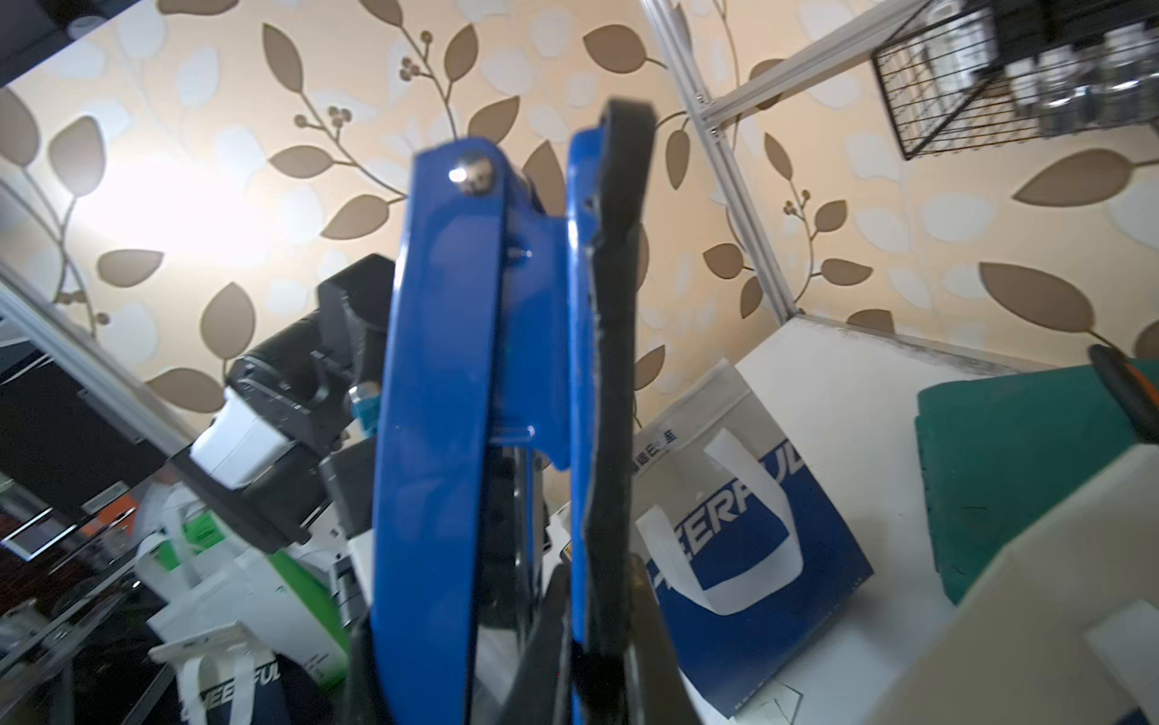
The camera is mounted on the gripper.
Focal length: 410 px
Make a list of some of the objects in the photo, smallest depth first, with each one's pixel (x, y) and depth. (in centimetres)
- clear glass jar: [1058, 115], 24.5 cm
- clear glass jar: [1021, 77], 25.1 cm
- blue and white bag: [747, 556], 35.2 cm
- blue and white bag: [225, 675], 59.8 cm

